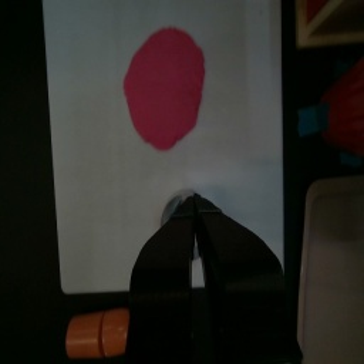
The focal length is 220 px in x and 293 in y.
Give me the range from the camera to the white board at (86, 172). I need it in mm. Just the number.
254
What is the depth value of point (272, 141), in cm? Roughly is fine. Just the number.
25
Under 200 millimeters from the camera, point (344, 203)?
no
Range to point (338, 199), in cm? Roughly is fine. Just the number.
25
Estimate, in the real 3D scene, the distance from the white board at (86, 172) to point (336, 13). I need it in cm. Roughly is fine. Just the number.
28
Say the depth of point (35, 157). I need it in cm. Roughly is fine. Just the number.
25
